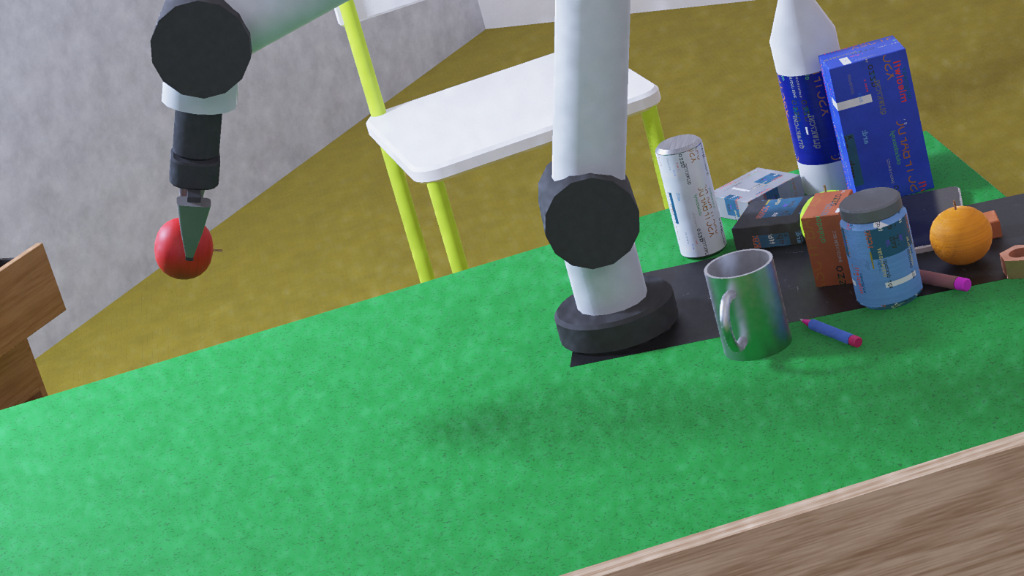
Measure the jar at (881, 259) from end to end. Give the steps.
True size: about 12.2 cm
Edge pixels: (867, 189), (892, 308)
Apparent size = sqrt((892 - 867)^2 + (308 - 189)^2) = 122 px
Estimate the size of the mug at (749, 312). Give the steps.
True size: about 11.5 cm
Edge pixels: (735, 251), (761, 358)
Apparent size = sqrt((761 - 735)^2 + (358 - 251)^2) = 110 px
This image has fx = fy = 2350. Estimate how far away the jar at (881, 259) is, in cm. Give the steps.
Distance from the camera = focal length * true size / apparent size = 2350 * 12.2 / 122 = 235.0 cm
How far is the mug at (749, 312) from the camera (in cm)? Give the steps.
Distance from the camera = focal length * true size / apparent size = 2350 * 11.5 / 110 = 245.7 cm
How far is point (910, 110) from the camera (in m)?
2.615
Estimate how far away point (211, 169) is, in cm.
238.7
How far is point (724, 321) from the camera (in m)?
2.296
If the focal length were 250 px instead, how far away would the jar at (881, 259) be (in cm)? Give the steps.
Distance from the camera = focal length * true size / apparent size = 250 * 12.2 / 122 = 25.0 cm
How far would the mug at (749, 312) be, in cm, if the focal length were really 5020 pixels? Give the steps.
Distance from the camera = focal length * true size / apparent size = 5020 * 11.5 / 110 = 524.8 cm
